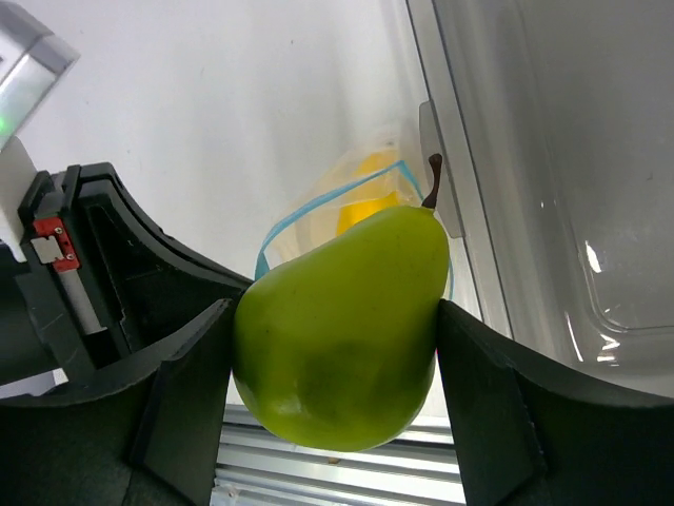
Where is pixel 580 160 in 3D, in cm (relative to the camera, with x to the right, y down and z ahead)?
(17.8, -7.2, 30.3)

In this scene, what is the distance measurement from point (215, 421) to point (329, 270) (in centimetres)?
5.6

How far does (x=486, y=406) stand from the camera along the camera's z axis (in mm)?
96

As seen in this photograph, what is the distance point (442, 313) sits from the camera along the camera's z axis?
5.35 inches

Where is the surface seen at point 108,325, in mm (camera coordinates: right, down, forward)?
(-90, 26, 158)

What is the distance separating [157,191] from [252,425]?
12.39 inches

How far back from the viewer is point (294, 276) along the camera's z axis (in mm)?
132

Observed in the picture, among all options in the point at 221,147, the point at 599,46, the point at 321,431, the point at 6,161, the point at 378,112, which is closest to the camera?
the point at 321,431

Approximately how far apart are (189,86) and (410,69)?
26.8 cm

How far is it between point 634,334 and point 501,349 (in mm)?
275

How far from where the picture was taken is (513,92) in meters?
0.32

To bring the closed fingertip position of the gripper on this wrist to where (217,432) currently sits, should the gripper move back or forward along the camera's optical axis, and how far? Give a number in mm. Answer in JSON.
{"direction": "back", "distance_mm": 29}

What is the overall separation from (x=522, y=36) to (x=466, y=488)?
321 millimetres

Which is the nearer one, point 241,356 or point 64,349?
point 241,356

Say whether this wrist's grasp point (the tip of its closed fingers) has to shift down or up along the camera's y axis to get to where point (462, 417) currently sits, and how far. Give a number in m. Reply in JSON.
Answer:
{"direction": "down", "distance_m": 0.025}

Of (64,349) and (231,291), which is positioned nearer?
(64,349)

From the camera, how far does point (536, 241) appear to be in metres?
0.33

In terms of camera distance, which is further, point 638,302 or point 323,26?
point 323,26

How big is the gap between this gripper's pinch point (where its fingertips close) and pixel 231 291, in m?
0.07

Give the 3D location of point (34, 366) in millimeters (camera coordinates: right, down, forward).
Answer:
(-119, 42, 159)

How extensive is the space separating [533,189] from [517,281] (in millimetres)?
75

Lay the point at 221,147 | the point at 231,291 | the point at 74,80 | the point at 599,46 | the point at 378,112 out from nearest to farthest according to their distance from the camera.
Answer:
the point at 231,291 < the point at 599,46 < the point at 378,112 < the point at 221,147 < the point at 74,80

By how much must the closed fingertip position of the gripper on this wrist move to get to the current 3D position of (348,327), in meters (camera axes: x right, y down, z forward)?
(0.004, 0.001, -0.030)

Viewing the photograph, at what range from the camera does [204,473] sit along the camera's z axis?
0.360 ft

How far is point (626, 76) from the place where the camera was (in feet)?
0.93

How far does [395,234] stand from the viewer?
0.476 feet

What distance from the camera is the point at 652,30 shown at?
0.27 meters
